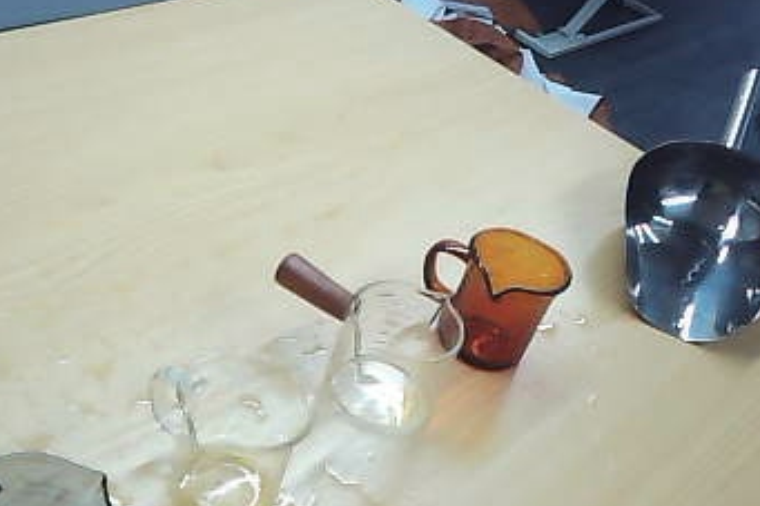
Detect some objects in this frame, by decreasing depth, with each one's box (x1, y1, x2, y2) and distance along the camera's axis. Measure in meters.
glass cup with wooden handle: [276, 254, 464, 435]; 0.575 m
amber glass pitcher: [423, 227, 573, 370]; 0.548 m

